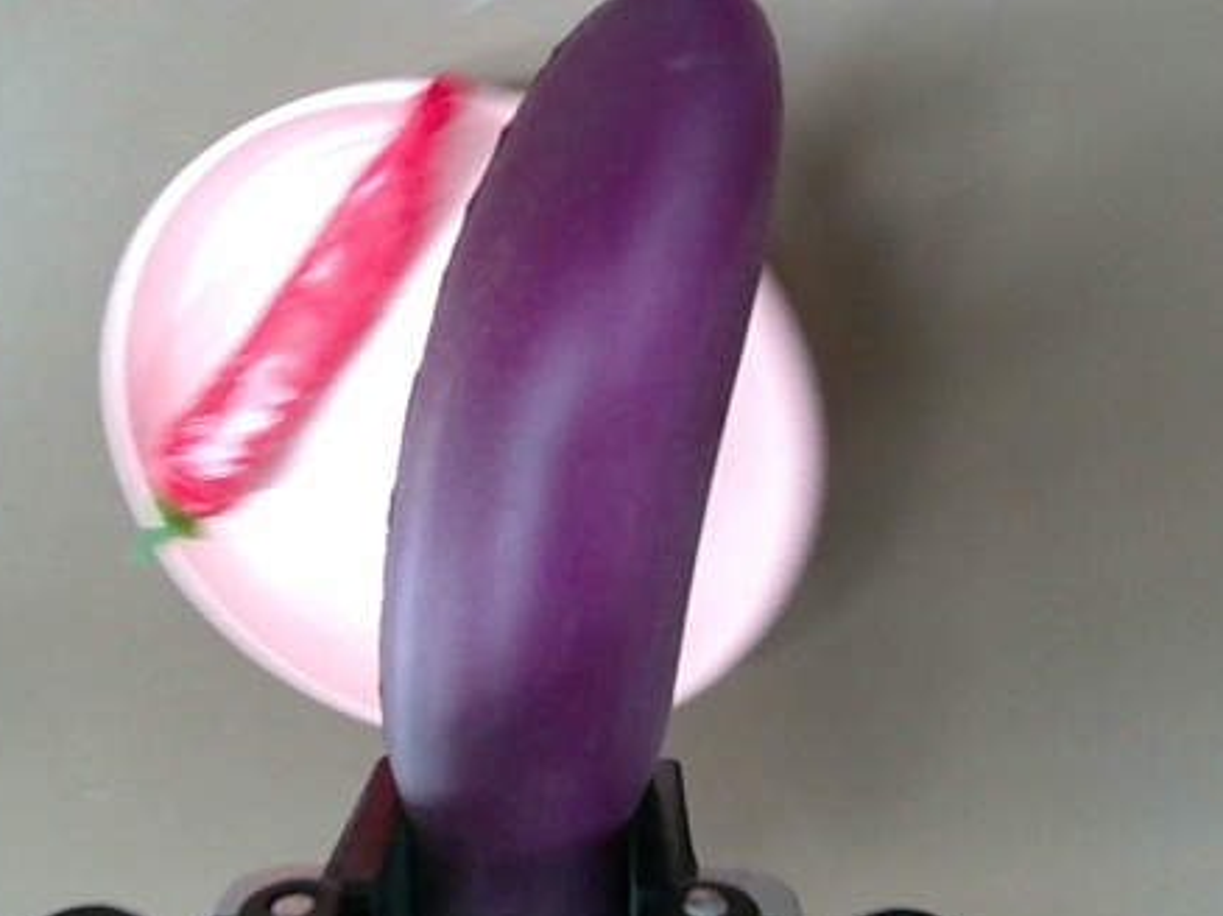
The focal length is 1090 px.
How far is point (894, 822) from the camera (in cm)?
35.0
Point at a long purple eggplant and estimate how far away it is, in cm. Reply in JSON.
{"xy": [587, 342], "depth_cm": 11.6}
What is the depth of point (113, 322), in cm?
30.0
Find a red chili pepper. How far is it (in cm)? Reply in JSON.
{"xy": [238, 425], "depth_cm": 30.1}
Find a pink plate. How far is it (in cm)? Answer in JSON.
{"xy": [288, 568], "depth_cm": 33.6}
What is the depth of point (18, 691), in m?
0.401
